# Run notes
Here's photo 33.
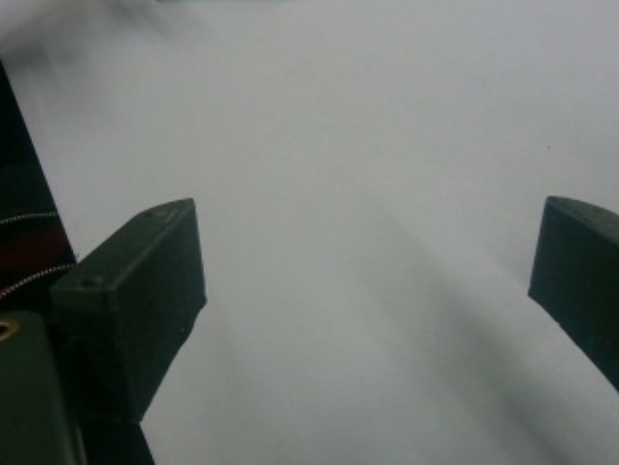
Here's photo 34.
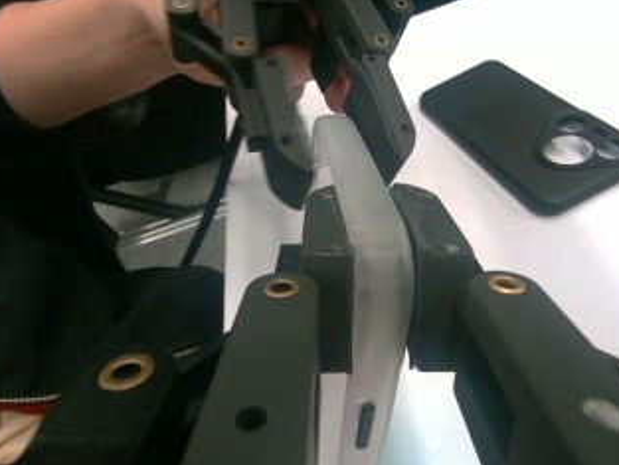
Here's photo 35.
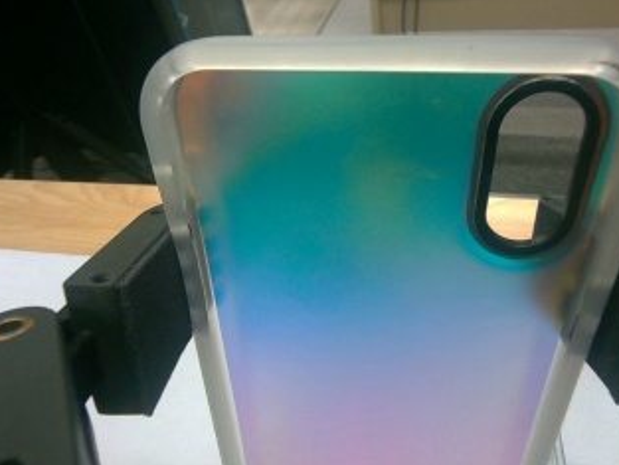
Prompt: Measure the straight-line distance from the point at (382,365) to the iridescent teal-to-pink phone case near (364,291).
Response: 2 centimeters.

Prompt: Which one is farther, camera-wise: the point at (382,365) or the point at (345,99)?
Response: The point at (382,365).

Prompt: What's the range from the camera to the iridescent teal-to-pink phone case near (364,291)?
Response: 8 centimeters.

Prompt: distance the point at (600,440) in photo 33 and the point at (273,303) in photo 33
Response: 11 centimeters.

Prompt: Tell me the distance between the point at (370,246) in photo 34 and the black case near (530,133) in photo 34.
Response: 25 centimeters.

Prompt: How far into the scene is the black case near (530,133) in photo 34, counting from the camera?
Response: 28 centimeters.

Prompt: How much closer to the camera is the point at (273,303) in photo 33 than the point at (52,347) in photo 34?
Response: 13 centimeters.

